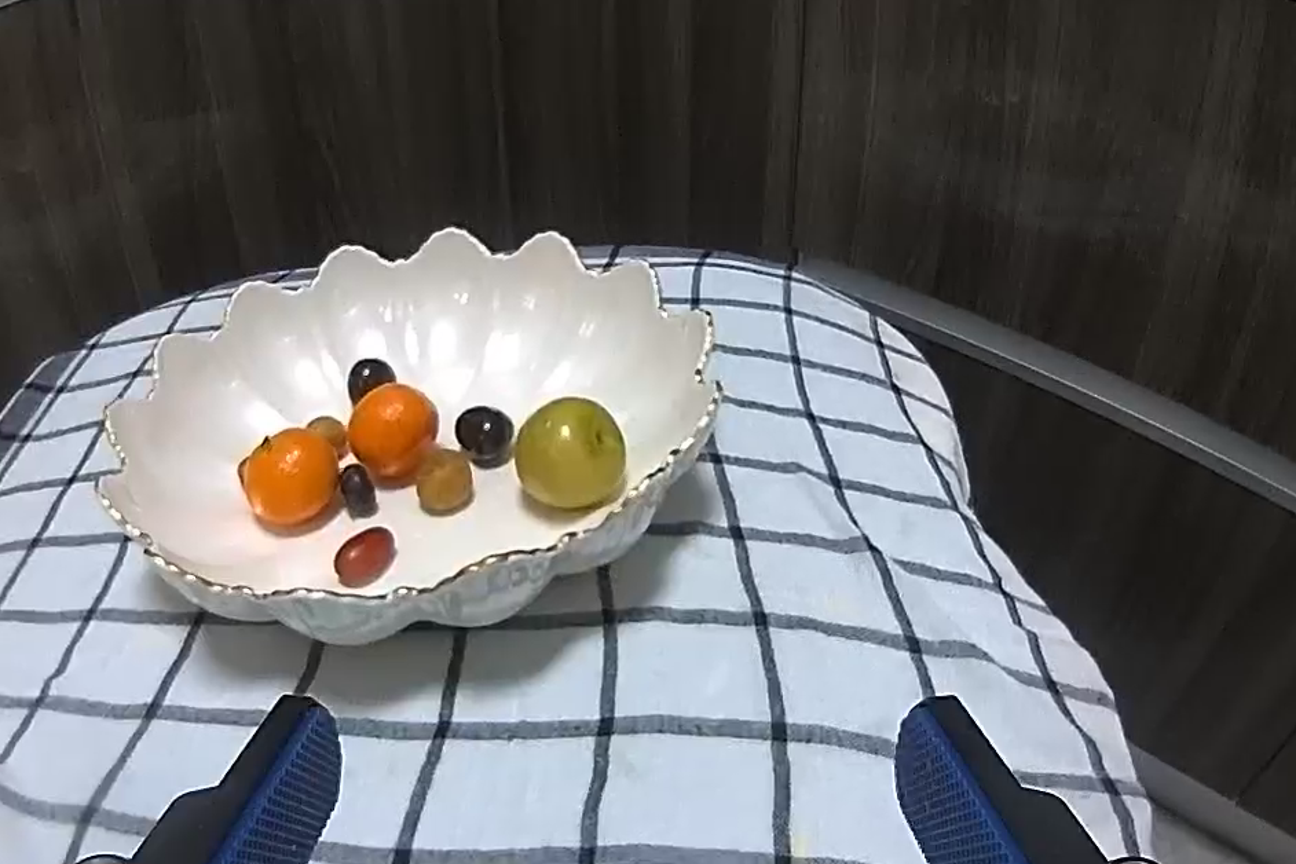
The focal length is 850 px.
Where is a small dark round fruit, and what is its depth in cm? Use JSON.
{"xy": [486, 435], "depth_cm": 39.6}
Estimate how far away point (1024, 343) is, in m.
0.60
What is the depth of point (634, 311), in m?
0.43
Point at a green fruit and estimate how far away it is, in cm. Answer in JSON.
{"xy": [571, 454], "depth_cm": 35.3}
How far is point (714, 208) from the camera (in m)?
0.76
